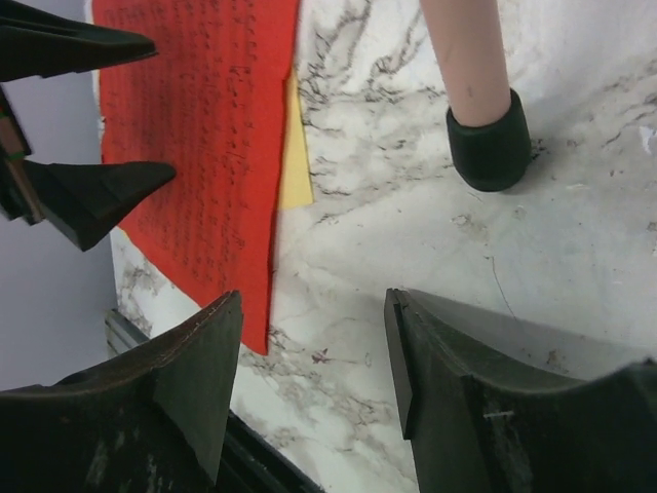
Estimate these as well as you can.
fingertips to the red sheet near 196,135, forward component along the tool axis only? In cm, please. 14.1 cm in the pointing direction.
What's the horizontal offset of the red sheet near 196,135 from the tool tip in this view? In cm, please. About 8.0 cm left, I think.
